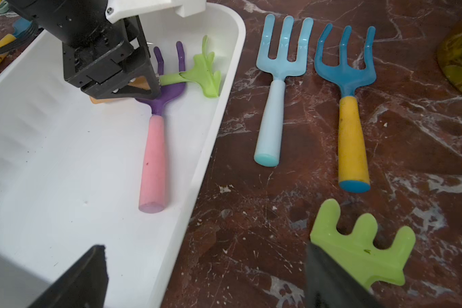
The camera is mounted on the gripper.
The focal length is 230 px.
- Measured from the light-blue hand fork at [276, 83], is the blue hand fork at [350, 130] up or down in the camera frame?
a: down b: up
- a
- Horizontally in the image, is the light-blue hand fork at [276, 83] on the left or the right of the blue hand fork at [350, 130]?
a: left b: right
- a
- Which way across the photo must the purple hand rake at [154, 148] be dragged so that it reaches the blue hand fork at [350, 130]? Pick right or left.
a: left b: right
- b
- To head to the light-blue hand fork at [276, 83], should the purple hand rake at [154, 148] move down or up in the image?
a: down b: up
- b
